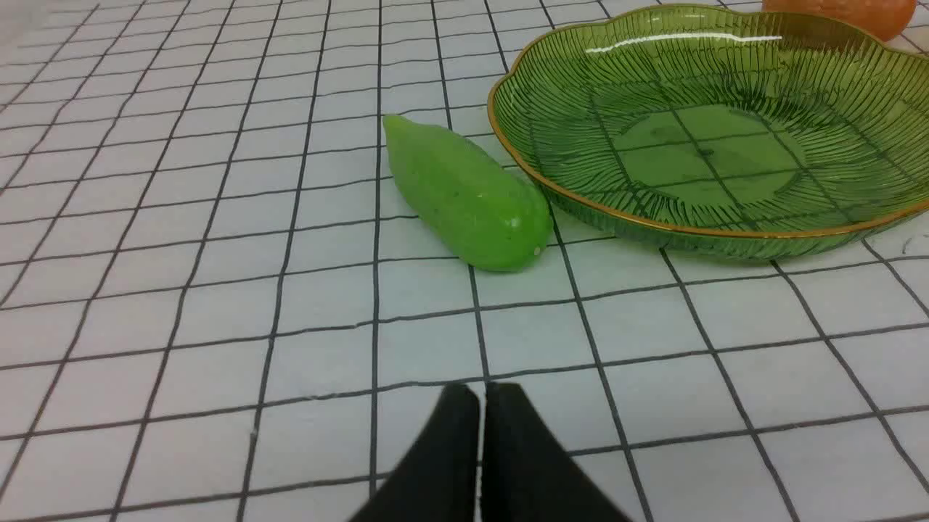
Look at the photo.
The range from the camera to the cucumber near (x=468, y=196) is 30.5 cm.
The width of the cucumber near (x=468, y=196) is 4.8 cm.
Of the worktop near (x=218, y=289) and the green plate near (x=697, y=145), the one with the larger depth is the green plate.
